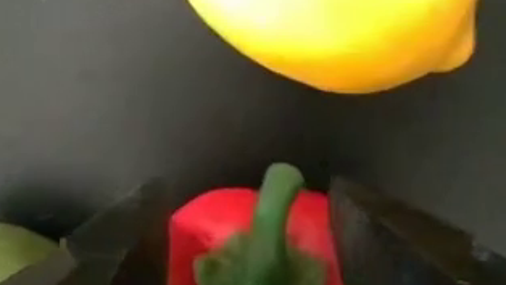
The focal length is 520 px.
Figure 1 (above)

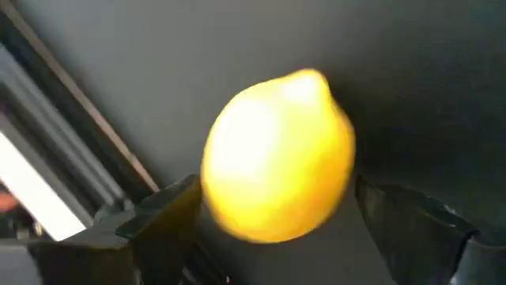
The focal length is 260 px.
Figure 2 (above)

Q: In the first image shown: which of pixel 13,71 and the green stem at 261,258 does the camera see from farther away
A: Pixel 13,71.
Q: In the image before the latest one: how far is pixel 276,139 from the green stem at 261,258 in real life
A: ~4.8 centimetres.
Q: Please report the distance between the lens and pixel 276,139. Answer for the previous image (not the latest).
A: ~14.1 centimetres.
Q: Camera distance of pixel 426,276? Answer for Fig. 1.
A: ~7.3 centimetres.
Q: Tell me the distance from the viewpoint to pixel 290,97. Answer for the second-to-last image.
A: ~13.8 centimetres.
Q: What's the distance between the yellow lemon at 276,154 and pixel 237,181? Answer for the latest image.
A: ~1.7 centimetres.
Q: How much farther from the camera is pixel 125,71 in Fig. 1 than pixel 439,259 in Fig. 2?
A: 7.2 centimetres.
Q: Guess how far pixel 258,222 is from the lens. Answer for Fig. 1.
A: ~10.2 centimetres.
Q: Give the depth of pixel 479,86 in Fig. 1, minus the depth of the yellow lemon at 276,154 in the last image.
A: 5.5 centimetres.
